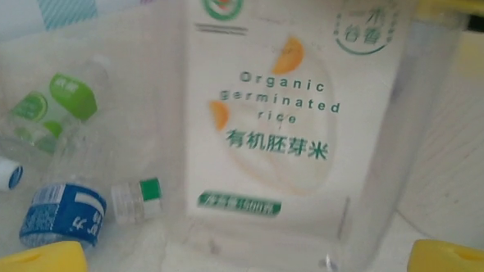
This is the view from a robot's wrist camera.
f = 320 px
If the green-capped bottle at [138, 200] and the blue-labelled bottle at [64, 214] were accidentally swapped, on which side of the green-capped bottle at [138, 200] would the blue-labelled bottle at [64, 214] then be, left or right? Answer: right
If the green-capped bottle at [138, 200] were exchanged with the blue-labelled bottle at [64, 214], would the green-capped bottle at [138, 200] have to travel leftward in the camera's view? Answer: yes
